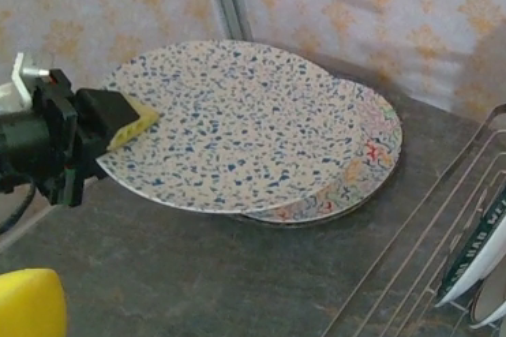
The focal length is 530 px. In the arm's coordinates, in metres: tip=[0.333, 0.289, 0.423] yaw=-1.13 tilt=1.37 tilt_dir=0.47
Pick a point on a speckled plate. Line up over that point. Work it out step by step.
Speckled plate: at (228, 119)
Where the gripper would land: below the picture
Gap right in the picture ≈ -0.125 m
Gap up in the picture ≈ 0.331 m
Picture right, in the arm's axes = (cos(yaw), sin(yaw)) = (cos(-1.13), sin(-1.13)) = (0.427, -0.904)
Picture up, in the arm's axes = (-sin(yaw), cos(yaw)) = (0.904, 0.427)
Move = gap right * picture right + gap up * picture up = -0.125 * (0.427, -0.904) + 0.331 * (0.904, 0.427) = (0.246, 0.254) m
New position = tip + move = (0.333, 0.289) + (0.246, 0.254) = (0.579, 0.543) m
Length of the move = sqrt(0.246^2 + 0.254^2) = 0.354 m
Lined up before moving (within 0.02 m)? 0.354 >= 0.02, so no
